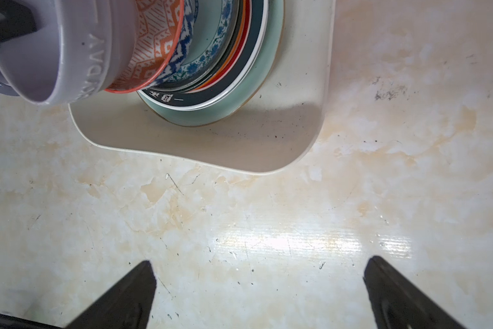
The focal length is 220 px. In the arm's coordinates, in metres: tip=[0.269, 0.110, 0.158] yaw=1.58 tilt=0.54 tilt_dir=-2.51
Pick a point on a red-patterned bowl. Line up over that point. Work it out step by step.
Red-patterned bowl: at (156, 10)
Going straight down, the gripper lands at: (304, 191)
Offset right in the image ≈ -0.090 m
Offset up in the image ≈ 0.138 m
Image right, in the arm's axes = (cos(yaw), sin(yaw)) = (cos(1.58), sin(1.58)) = (-0.009, 1.000)
Image up, in the arm's axes = (-sin(yaw), cos(yaw)) = (-1.000, -0.009)
Move = offset right × image right + offset up × image up = -0.090 × (-0.009, 1.000) + 0.138 × (-1.000, -0.009) = (-0.137, -0.091) m
New position = tip + move = (0.269, 0.110) + (-0.137, -0.091) = (0.132, 0.019) m
Distance to move = √((-0.137)² + (-0.091)²) = 0.164 m
Lined up before moving (within 0.02 m)? 0.164 ≥ 0.02, so no
